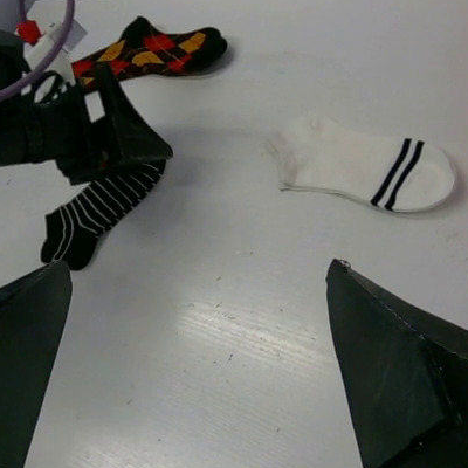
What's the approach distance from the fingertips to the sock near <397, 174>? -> Something like 9.1 inches.
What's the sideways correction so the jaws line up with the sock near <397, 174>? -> Estimate: 7.1 inches right.
